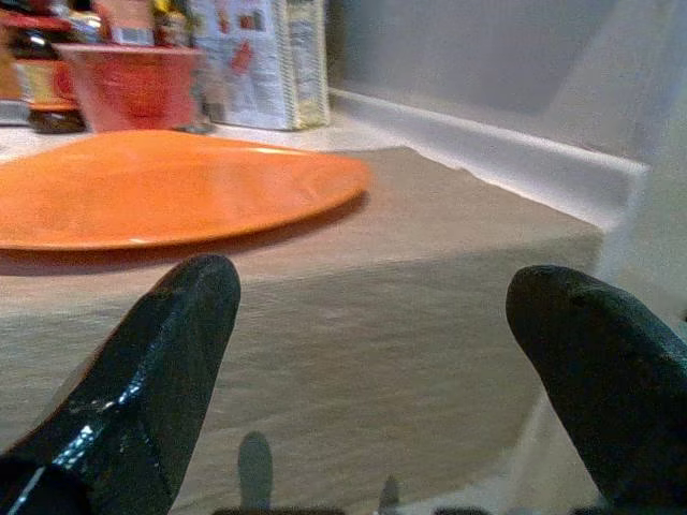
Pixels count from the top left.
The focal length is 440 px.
- If you stretched a string from point <207, 355> straight to point <330, 172>, how long would it be in mm?
- The distance is about 223 mm.
- Could you check which is nearer to the camera, point <330, 172> or point <410, 93>?
- Point <330, 172>, I think.
- Who's closer to the camera, point <86, 135> or point <207, 355>?
- It's point <207, 355>.
- Point <10, 194>: more than 100 mm from the lens or not? True or false?
- True
- Taking depth into account, what's the distance between point <471, 211> and point <669, 202> in mm?
- They're about 117 mm apart.
- How far away from the viewer does point <669, 202> sit in mm?
- It's 259 mm away.
- I want to know how far point <10, 194> is from point <86, 135>. I need it in mm.
- I get 277 mm.
- Quick one: depth of point <471, 211> in mm?
- It's about 263 mm away.
